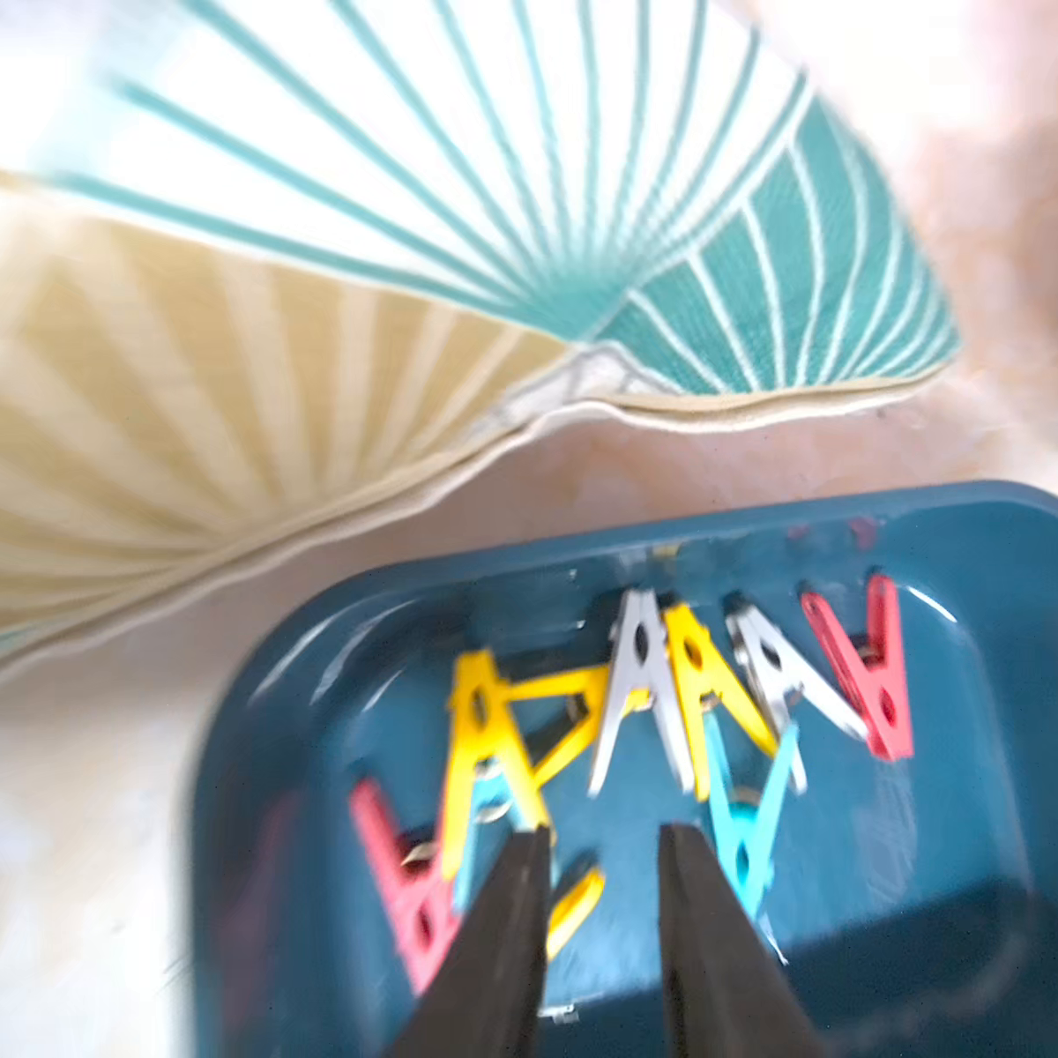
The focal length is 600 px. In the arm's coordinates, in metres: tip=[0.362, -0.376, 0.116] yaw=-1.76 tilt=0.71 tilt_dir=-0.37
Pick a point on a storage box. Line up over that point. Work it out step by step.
Storage box: at (1028, 778)
Spot straight below the gripper: (552, 767)
Error right in the picture ~ 0.165 m
Error up in the picture ~ -0.007 m
Picture right, in the arm's axes = (cos(yaw), sin(yaw)) = (cos(-1.76), sin(-1.76)) = (-0.188, -0.982)
Picture up, in the arm's axes = (-sin(yaw), cos(yaw)) = (0.982, -0.188)
Move = error right * picture right + error up * picture up = 0.165 * (-0.188, -0.982) + (-0.007) * (0.982, -0.188) = (-0.038, -0.161) m
New position = tip + move = (0.362, -0.376) + (-0.038, -0.161) = (0.324, -0.537) m
Distance to move = sqrt((-0.038)**2 + (-0.161)**2) = 0.165 m
Lined up already (within 0.02 m)? 0.165 >= 0.02, so no
